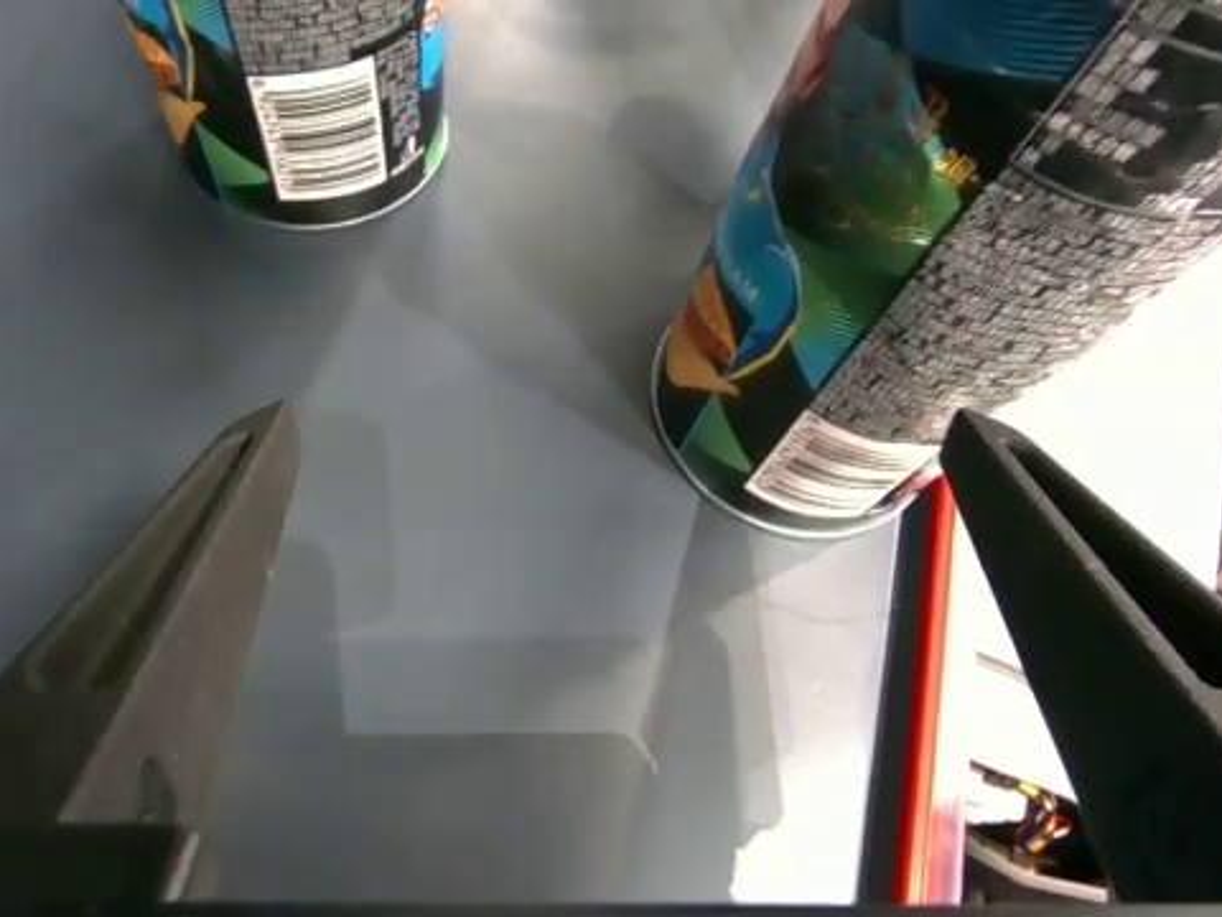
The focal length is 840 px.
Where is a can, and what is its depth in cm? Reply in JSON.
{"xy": [301, 80], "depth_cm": 16.2}
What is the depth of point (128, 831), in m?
0.064
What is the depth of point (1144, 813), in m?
0.083
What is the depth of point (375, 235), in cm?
19.9
